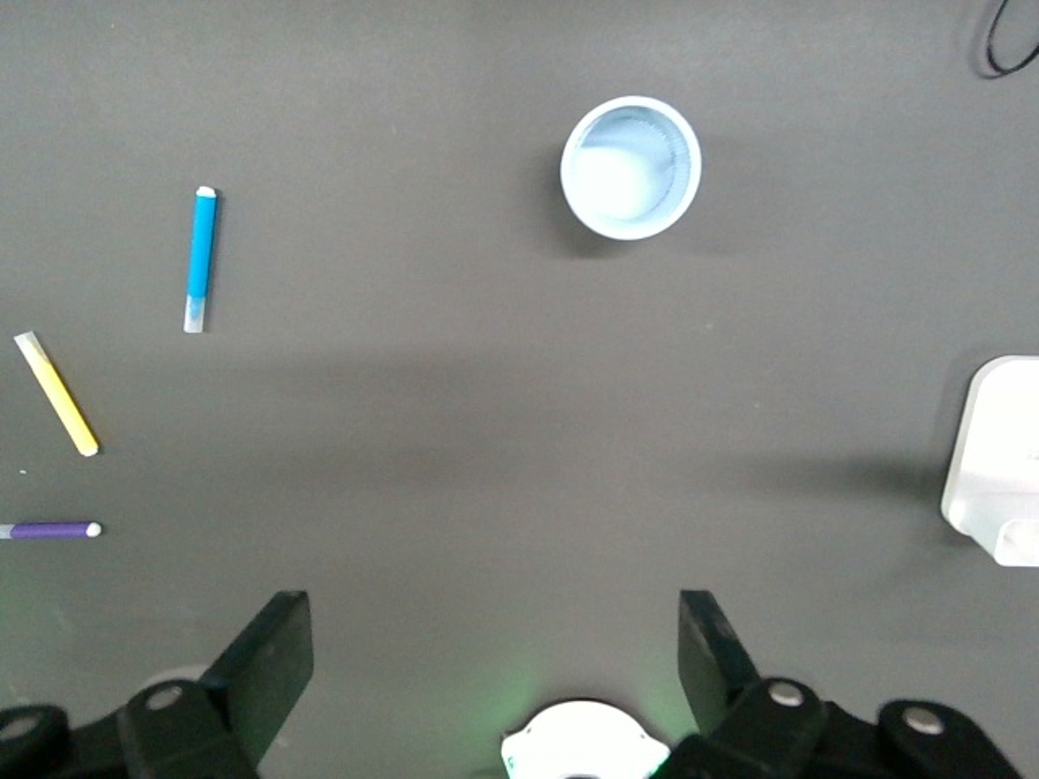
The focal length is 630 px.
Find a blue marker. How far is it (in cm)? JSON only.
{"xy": [202, 255], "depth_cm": 55.9}
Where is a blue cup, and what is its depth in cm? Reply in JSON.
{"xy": [630, 166], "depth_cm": 50.5}
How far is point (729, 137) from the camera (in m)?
0.49
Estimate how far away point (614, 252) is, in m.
0.53
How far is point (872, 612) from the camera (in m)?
0.63
